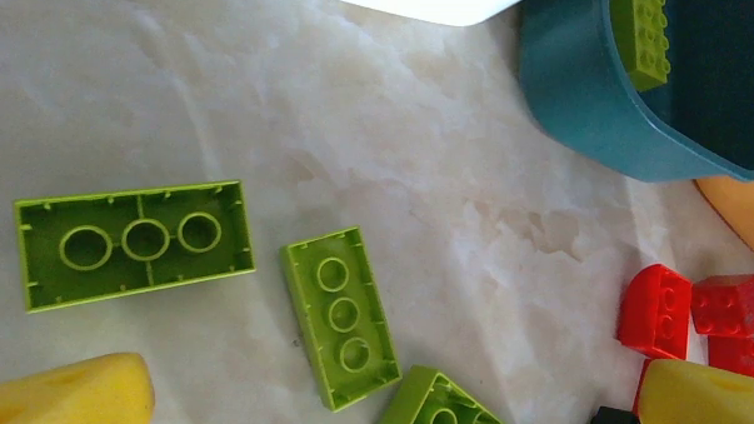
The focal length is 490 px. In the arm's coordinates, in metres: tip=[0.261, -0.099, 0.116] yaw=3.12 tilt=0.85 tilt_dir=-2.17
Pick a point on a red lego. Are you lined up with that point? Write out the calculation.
Red lego: at (654, 310)
Where the gripper would land if lowered vertically: (245, 349)
Offset right in the image ≈ 0.214 m
Offset up in the image ≈ 0.017 m
Image right, in the arm's axes = (cos(yaw), sin(yaw)) = (cos(3.12), sin(3.12)) = (-1.000, 0.022)
Image up, in the arm's axes = (-sin(yaw), cos(yaw)) = (-0.022, -1.000)
Move = offset right × image right + offset up × image up = 0.214 × (-1.000, 0.022) + 0.017 × (-0.022, -1.000) = (-0.214, -0.012) m
New position = tip + move = (0.261, -0.099) + (-0.214, -0.012) = (0.047, -0.111) m
Distance to move = √((-0.214)² + (-0.012)²) = 0.214 m
Lined up (within 0.02 m)? 0.214 ≥ 0.02, so no
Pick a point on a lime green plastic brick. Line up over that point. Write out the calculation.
Lime green plastic brick: at (90, 248)
Where the gripper would land if lowered vertically: (245, 349)
Offset right in the image ≈ -0.054 m
Offset up in the image ≈ 0.031 m
Image right, in the arm's axes = (cos(yaw), sin(yaw)) = (cos(3.12), sin(3.12)) = (-1.000, 0.022)
Image up, in the arm's axes = (-sin(yaw), cos(yaw)) = (-0.022, -1.000)
Move = offset right × image right + offset up × image up = -0.054 × (-1.000, 0.022) + 0.031 × (-0.022, -1.000) = (0.053, -0.032) m
New position = tip + move = (0.261, -0.099) + (0.053, -0.032) = (0.314, -0.131) m
Distance to move = √(0.053² + (-0.032)²) = 0.062 m
Lined up before the move (within 0.02 m)? 0.062 ≥ 0.02, so no
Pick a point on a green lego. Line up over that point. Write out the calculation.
Green lego: at (638, 5)
Where the gripper would land if lowered vertically: (245, 349)
Offset right in the image ≈ 0.223 m
Offset up in the image ≈ 0.206 m
Image right, in the arm's axes = (cos(yaw), sin(yaw)) = (cos(3.12), sin(3.12)) = (-1.000, 0.022)
Image up, in the arm's axes = (-sin(yaw), cos(yaw)) = (-0.022, -1.000)
Move = offset right × image right + offset up × image up = 0.223 × (-1.000, 0.022) + 0.206 × (-0.022, -1.000) = (-0.228, -0.201) m
New position = tip + move = (0.261, -0.099) + (-0.228, -0.201) = (0.033, -0.300) m
Distance to move = √((-0.228)² + (-0.201)²) = 0.304 m
Lined up before the move (within 0.02 m)? 0.304 ≥ 0.02, so no
